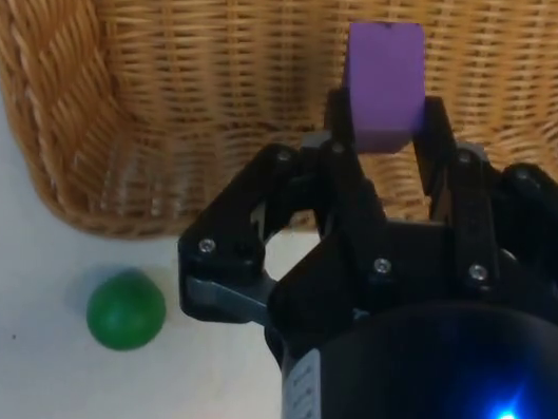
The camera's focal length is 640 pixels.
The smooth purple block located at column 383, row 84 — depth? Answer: About 211 mm.
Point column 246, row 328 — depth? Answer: About 415 mm.
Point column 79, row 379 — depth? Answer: About 422 mm.
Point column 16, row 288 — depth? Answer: About 378 mm.
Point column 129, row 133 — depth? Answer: About 317 mm.
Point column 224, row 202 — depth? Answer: About 170 mm.
